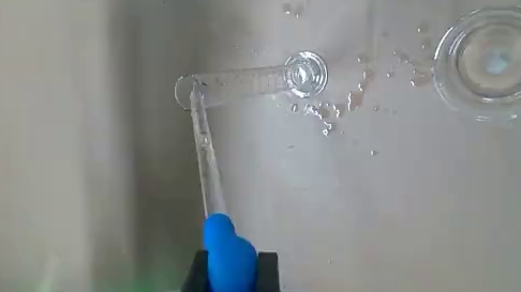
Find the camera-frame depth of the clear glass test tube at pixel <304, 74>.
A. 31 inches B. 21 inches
B
